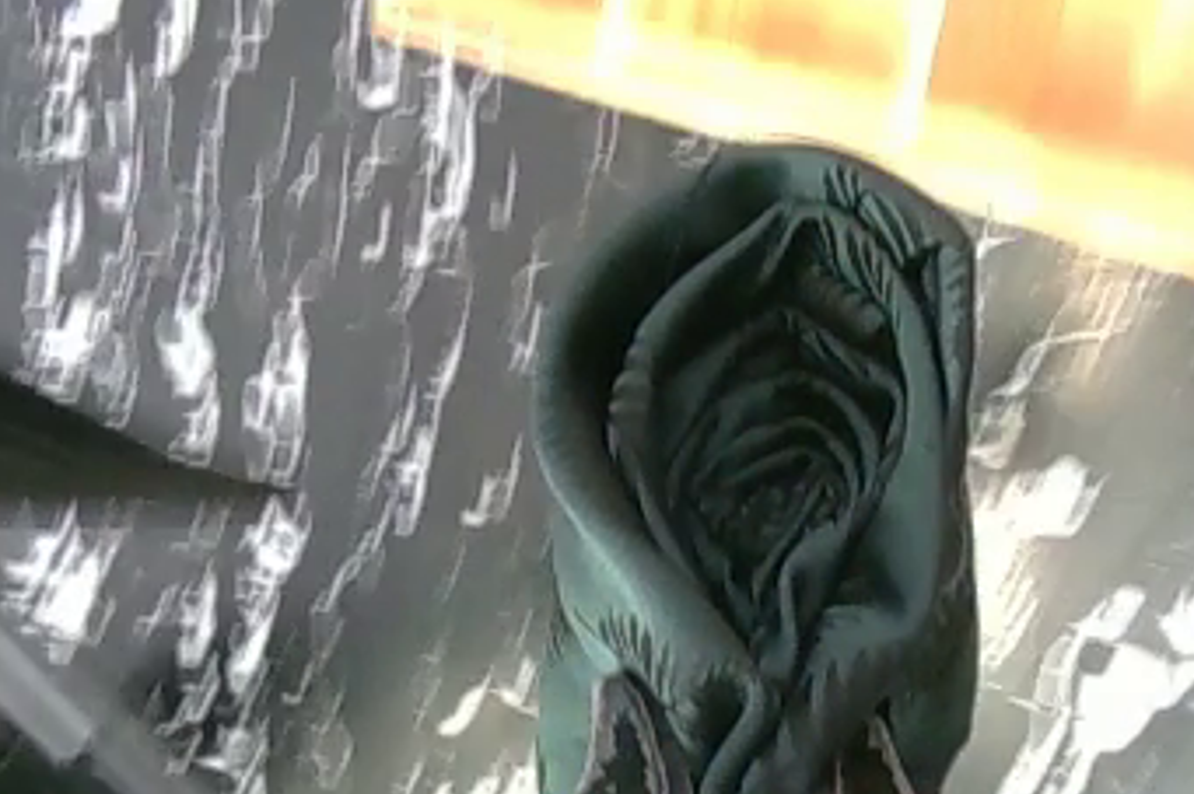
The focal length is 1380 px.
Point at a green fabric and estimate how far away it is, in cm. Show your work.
Position in the image: (758, 348)
Endpoints: (556, 622), (973, 618)
Apparent size = sqrt((973 - 556)^2 + (622 - 618)^2) = 417 px
True size: about 4.1 cm
Distance = focal length * true size / apparent size = 1380 * 4.1 / 417 = 13.6 cm
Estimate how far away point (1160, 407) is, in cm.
29.7
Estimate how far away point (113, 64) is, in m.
0.495
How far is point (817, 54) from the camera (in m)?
0.331
